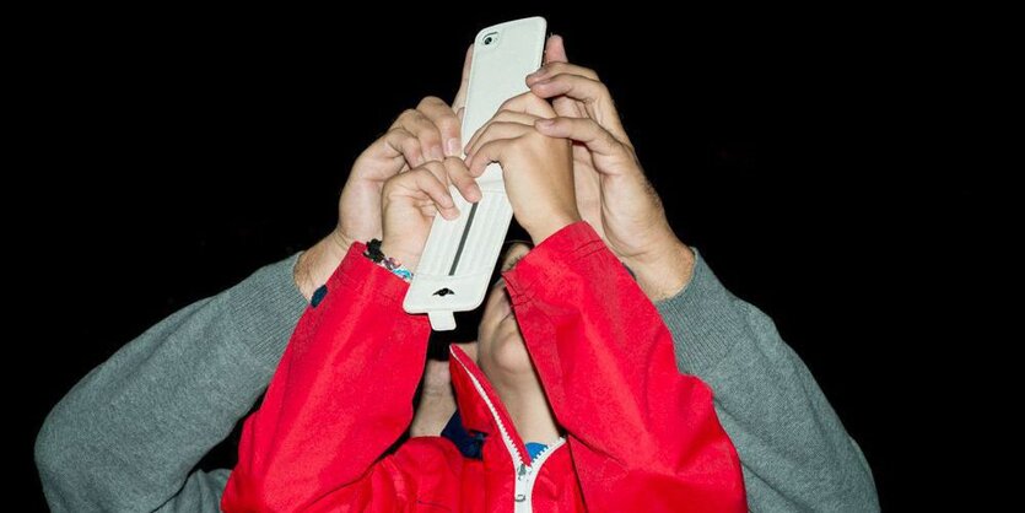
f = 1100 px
I want to know how far the white phone case @ (489, 216) is from pixel (388, 265). Answer in cm. Tell me briefly.
Approximately 9.0 centimetres.
I want to know how far the white phone case @ (489, 216) is from the camera. Answer in cm. Tell me briefly.
87.7 centimetres.
How far into the scene is pixel (440, 260), counting from the camera, in cm? Tell me briefly.
86.3 centimetres from the camera.
